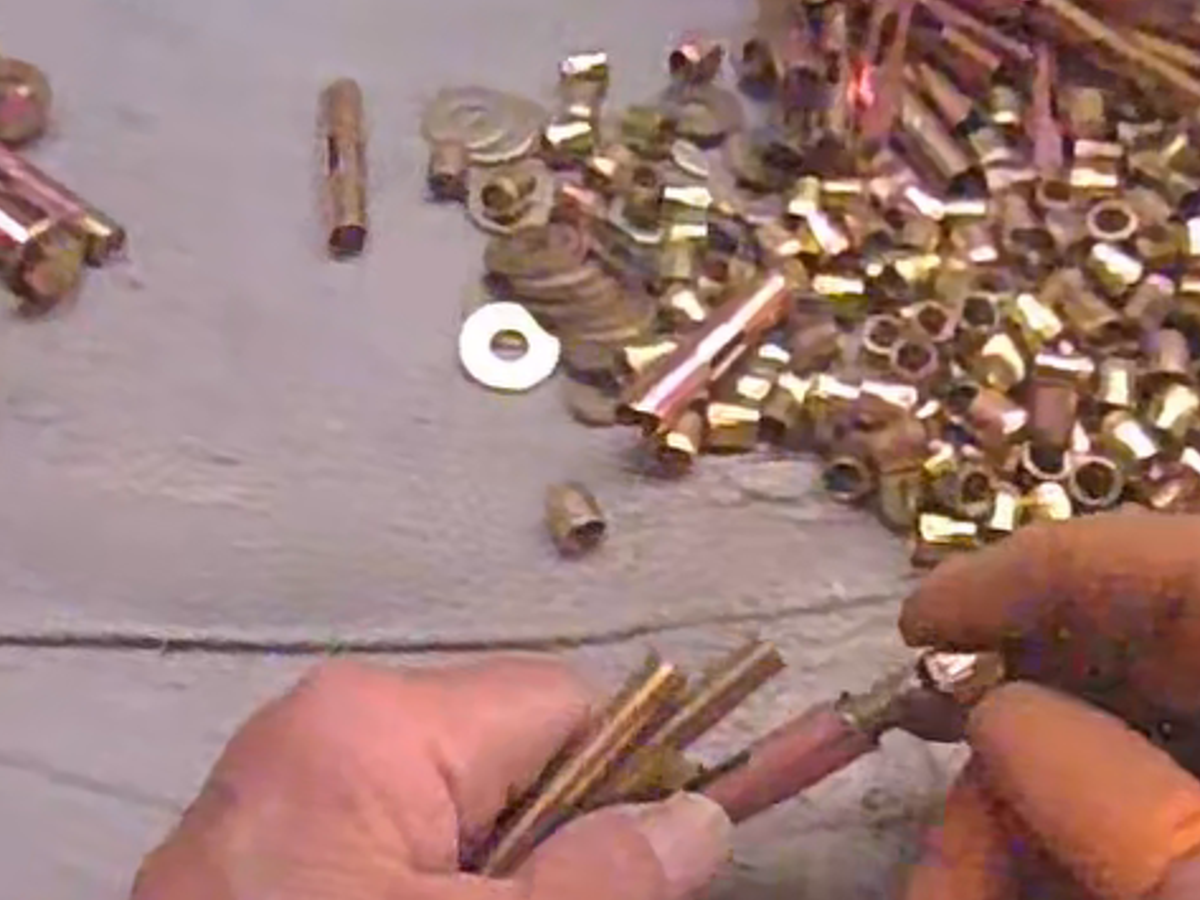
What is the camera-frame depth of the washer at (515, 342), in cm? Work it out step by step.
Edge pixels: (456, 347), (560, 348)
Actual size parallel to the image plane ~ 2.2 cm
Size in pixels = sqrt((560 - 456)**2 + (348 - 347)**2) = 104 px
Focal length ~ 1480 px
Depth = focal length * actual size / size in pixels = 1480 * 2.2 / 104 = 31.3 cm
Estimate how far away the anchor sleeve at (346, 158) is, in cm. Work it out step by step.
Edge pixels: (340, 78), (352, 258)
Actual size parallel to the image plane ~ 4.2 cm
Size in pixels = sqrt((352 - 340)**2 + (258 - 78)**2) = 180 px
Depth = focal length * actual size / size in pixels = 1480 * 4.2 / 180 = 34.5 cm
